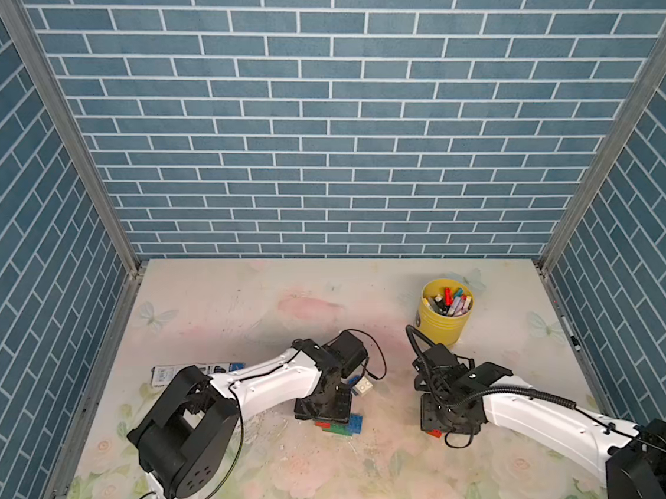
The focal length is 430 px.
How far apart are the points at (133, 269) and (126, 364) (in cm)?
34.5
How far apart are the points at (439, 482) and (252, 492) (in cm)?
36.7
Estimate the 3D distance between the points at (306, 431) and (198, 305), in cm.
45.2
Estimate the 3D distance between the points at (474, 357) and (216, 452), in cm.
73.4
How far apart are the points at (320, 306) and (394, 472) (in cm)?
45.2
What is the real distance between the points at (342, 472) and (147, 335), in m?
0.585
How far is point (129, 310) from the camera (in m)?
1.155
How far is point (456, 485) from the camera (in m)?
0.851
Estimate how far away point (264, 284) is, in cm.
119.0
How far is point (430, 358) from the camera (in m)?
0.712
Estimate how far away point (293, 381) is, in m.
0.604
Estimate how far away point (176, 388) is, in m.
0.514
